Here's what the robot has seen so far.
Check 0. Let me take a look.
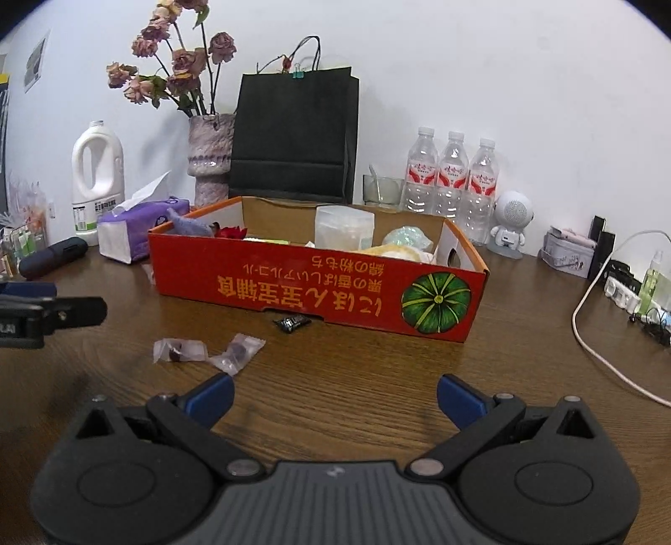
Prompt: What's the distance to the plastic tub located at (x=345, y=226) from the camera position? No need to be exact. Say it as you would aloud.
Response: Three hundred fourteen millimetres

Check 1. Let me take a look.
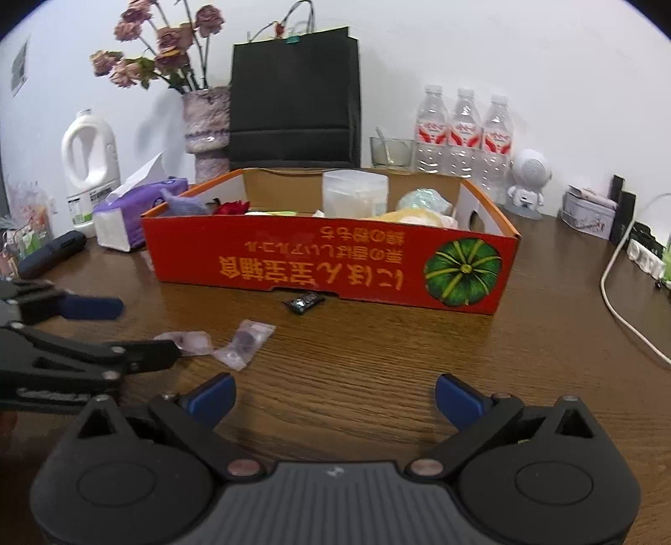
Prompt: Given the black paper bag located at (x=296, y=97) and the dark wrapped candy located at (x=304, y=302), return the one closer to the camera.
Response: The dark wrapped candy

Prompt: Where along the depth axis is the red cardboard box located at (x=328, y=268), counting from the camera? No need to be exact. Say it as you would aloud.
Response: Two hundred thirty-nine millimetres

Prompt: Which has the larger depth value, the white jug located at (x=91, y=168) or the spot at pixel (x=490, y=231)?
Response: The white jug located at (x=91, y=168)

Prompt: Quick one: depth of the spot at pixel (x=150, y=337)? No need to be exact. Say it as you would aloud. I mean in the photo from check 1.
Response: Two hundred fourteen millimetres

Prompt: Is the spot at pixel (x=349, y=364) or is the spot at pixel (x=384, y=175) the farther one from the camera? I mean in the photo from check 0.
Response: The spot at pixel (x=384, y=175)

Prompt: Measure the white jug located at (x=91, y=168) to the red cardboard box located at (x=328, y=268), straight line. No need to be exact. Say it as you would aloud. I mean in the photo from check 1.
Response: Five hundred thirty-one millimetres

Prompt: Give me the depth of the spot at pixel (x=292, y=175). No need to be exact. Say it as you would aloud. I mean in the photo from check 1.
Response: Four hundred twenty-three millimetres

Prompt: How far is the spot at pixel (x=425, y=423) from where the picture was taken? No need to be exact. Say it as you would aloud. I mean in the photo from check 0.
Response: One hundred eighty-five millimetres

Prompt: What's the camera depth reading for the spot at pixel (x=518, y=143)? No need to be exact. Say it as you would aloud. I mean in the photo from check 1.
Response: Four hundred ninety millimetres

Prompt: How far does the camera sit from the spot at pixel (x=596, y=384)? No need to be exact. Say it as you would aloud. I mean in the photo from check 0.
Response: Two hundred sixteen millimetres

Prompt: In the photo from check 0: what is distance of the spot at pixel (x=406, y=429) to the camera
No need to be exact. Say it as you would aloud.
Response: One hundred eighty millimetres

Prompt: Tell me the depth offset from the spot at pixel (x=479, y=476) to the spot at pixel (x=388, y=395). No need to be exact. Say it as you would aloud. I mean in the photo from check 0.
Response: One hundred fifty-seven millimetres

